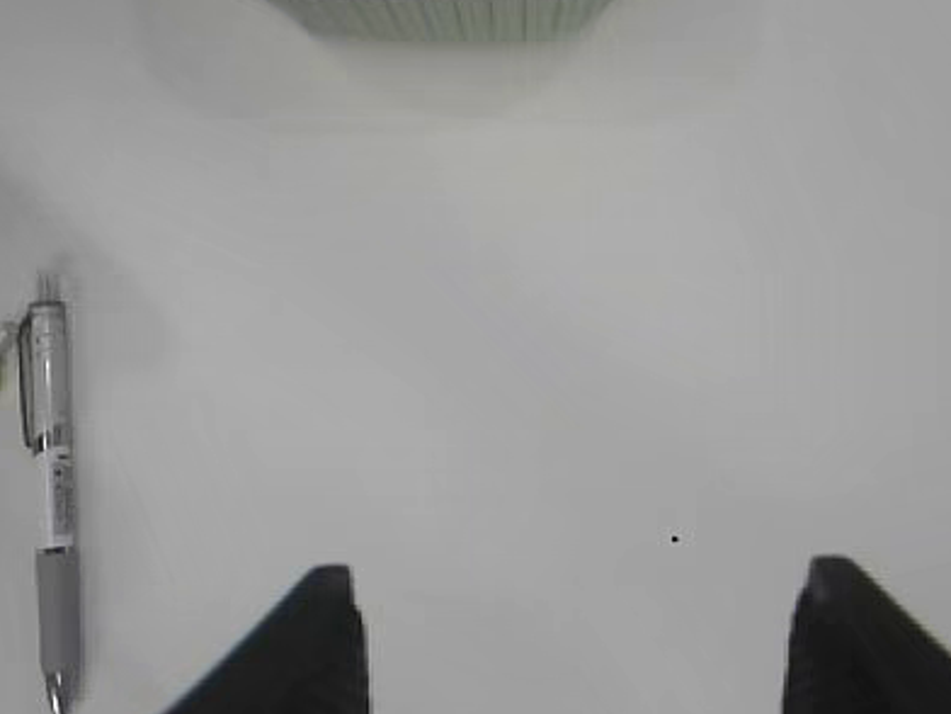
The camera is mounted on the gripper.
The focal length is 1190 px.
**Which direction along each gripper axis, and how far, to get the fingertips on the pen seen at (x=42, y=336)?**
177 mm to the left, 94 mm down, 280 mm forward

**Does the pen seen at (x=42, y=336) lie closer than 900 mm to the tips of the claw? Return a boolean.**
true

